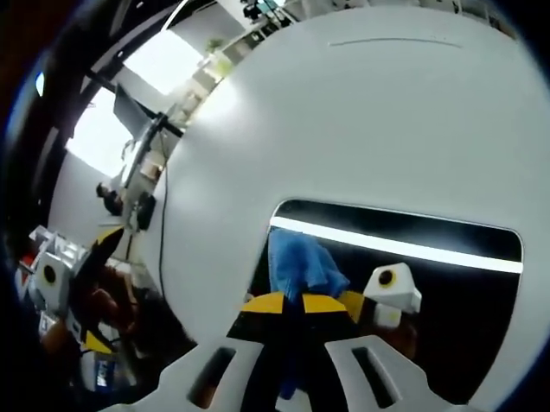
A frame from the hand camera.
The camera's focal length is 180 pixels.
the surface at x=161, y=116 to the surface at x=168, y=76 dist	413.5cm
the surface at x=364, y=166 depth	14.1cm
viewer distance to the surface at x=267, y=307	8.4cm
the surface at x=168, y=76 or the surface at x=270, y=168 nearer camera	The surface at x=270, y=168
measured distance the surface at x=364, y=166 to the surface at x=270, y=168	10.5cm
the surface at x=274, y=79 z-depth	31.2cm
